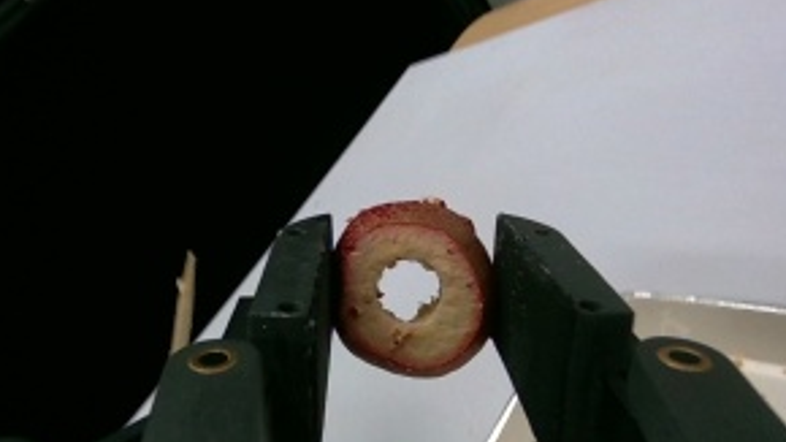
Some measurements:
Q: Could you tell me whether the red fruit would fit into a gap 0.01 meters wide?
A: No.
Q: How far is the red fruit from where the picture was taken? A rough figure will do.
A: 0.08 meters.
